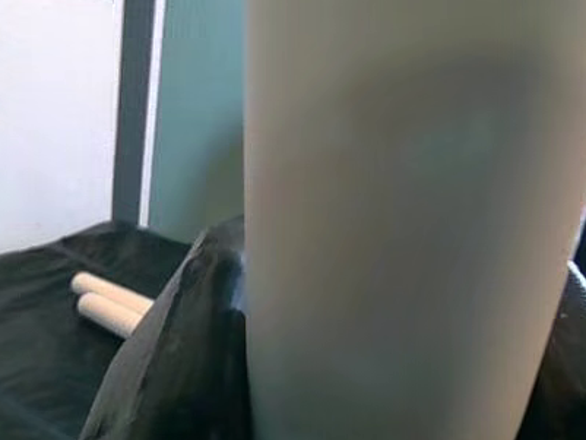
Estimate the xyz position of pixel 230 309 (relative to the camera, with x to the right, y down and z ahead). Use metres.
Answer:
(-0.007, 0.010, 0.066)

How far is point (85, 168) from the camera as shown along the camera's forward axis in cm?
94.3

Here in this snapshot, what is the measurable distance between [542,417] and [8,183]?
0.889 meters

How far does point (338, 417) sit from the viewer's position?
0.058m

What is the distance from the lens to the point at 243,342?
0.064 m

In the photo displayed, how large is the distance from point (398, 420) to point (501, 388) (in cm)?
1.1

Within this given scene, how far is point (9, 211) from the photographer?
846 millimetres

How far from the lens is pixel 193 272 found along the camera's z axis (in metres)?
0.072

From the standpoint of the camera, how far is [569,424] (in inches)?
2.25

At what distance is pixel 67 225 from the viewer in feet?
3.079

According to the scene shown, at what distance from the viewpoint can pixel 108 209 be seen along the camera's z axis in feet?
3.294

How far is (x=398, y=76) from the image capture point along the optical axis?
0.185ft

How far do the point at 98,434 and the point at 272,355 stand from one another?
1.9 centimetres

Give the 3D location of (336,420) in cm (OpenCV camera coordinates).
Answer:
(0.4, 2.0, 5.8)

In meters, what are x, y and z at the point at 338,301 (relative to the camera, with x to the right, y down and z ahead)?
(0.004, 0.007, 0.054)
